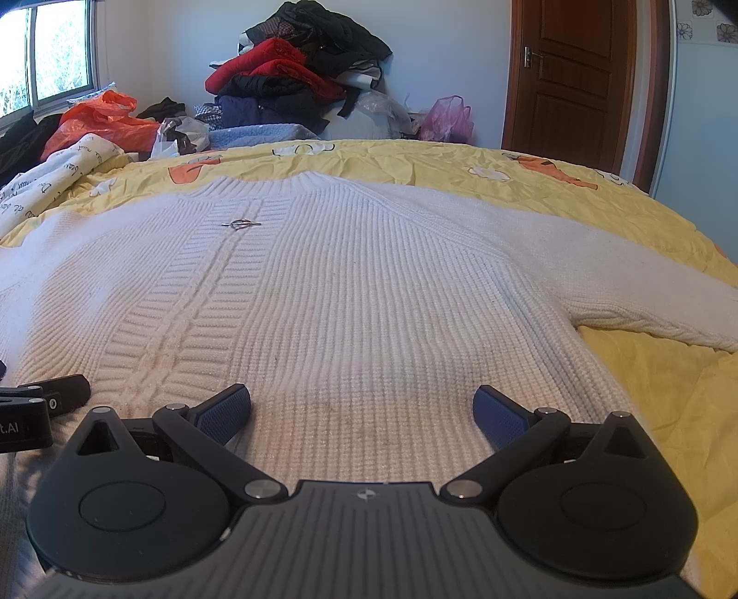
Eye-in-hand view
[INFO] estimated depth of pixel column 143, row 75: 177.9 centimetres
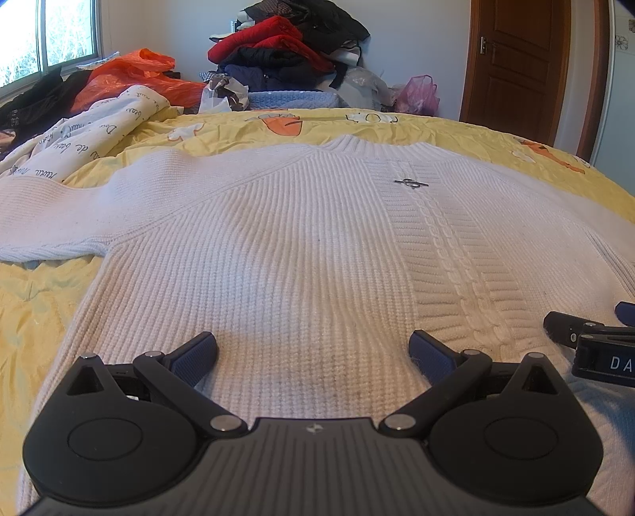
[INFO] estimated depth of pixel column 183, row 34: 173.6 centimetres
